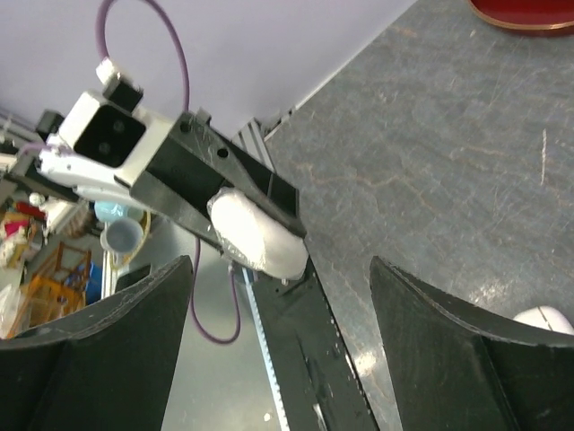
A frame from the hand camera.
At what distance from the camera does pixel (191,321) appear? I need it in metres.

0.649 metres

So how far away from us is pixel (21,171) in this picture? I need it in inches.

16.4 inches

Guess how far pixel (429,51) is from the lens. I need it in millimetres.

544 millimetres

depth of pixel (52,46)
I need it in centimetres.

56.9 centimetres

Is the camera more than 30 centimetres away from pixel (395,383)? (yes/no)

no

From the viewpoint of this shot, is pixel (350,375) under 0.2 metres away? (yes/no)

no

